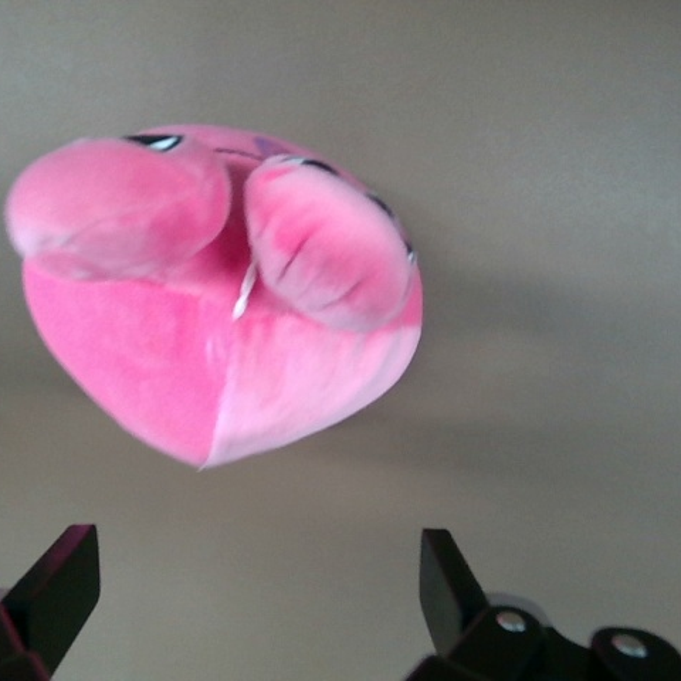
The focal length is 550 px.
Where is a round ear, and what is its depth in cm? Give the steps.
Pixel: (104, 209)
Edges: (7, 221), (230, 192)
Size in pixels = sqrt((230 - 7)^2 + (221 - 192)^2) = 225 px
Real size ≈ 5.5 cm
Depth = focal length * real size / size in pixels = 550 * 5.5 / 225 = 13.4 cm
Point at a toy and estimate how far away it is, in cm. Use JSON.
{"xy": [223, 287], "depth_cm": 17.6}
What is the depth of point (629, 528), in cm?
37.6
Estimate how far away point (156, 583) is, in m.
0.387
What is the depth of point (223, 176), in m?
0.148
